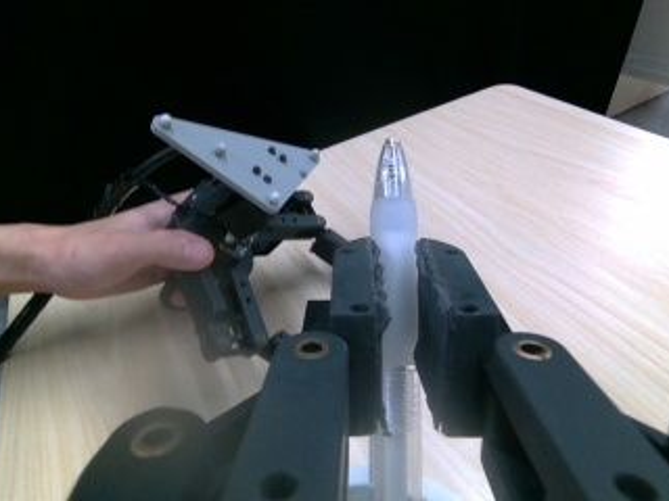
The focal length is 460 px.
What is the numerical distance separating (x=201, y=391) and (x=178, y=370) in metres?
0.027

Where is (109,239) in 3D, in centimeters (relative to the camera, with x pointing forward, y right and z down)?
(26.3, -12.7, -0.7)

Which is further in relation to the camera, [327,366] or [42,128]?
[42,128]

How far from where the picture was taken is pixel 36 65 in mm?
715

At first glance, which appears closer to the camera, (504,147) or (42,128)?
(504,147)

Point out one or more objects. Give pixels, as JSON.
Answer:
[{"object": "pen", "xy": [394, 224]}]

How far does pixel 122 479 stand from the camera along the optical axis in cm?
5.2

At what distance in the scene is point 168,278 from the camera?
1.100 feet

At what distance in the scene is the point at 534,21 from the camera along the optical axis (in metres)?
0.988

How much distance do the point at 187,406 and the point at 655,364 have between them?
28.0cm

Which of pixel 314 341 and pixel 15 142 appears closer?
pixel 314 341

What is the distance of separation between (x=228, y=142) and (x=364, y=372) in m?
0.189

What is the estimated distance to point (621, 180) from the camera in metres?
0.390

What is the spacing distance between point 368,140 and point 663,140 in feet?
0.987

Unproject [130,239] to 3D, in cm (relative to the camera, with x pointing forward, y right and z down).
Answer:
(25.8, -11.3, -0.6)

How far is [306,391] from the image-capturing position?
0.198 ft

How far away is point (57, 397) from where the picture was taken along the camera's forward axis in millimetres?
309

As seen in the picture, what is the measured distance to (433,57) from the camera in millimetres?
944
